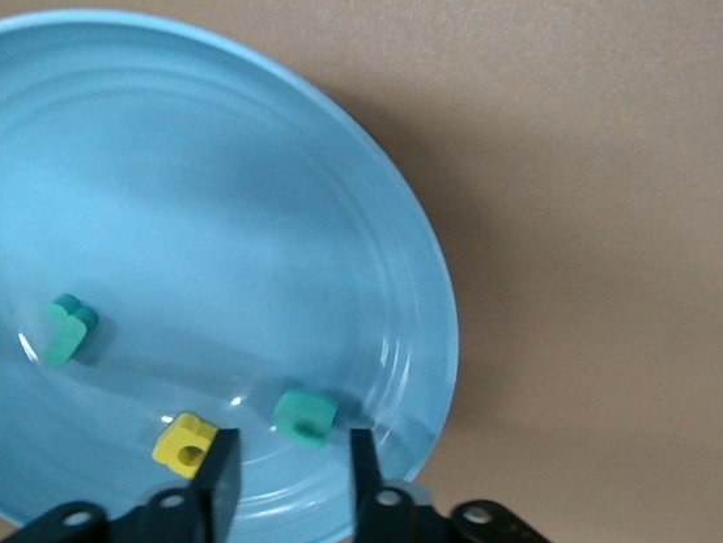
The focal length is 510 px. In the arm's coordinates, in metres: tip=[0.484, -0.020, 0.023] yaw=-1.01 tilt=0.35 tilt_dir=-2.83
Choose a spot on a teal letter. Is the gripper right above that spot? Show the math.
Teal letter: pixel (303, 415)
Where the gripper would land: (300, 415)
Gap right in the image: about 0.001 m
Gap up in the image: about 0.000 m
Image right, in the arm's axes = (cos(yaw), sin(yaw)) = (cos(-1.01), sin(-1.01)) = (0.532, -0.847)
Image up, in the arm's axes = (-sin(yaw), cos(yaw)) = (0.847, 0.532)
Move = gap right * image right + gap up * image up = 0.001 * (0.532, -0.847) + 0.000 * (0.847, 0.532) = (0.001, -0.001) m
Goal = tip + move = (0.484, -0.020) + (0.001, -0.001) = (0.485, -0.021) m
Distance to move = sqrt(0.001^2 + (-0.001)^2) = 0.001 m
Lined up (within 0.02 m)? 0.001 < 0.02, so yes
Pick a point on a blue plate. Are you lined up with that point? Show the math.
Blue plate: pixel (334, 182)
Where the gripper would land: (300, 415)
Gap right in the image: about 0.013 m
Gap up in the image: about 0.084 m
Image right, in the arm's axes = (cos(yaw), sin(yaw)) = (cos(-1.01), sin(-1.01)) = (0.532, -0.847)
Image up, in the arm's axes = (-sin(yaw), cos(yaw)) = (0.847, 0.532)
Move = gap right * image right + gap up * image up = 0.013 * (0.532, -0.847) + 0.084 * (0.847, 0.532) = (0.078, 0.034) m
Goal = tip + move = (0.484, -0.020) + (0.078, 0.034) = (0.562, 0.014) m
Distance to move = sqrt(0.078^2 + 0.034^2) = 0.085 m
Lined up (within 0.02 m)? 0.085 >= 0.02, so no
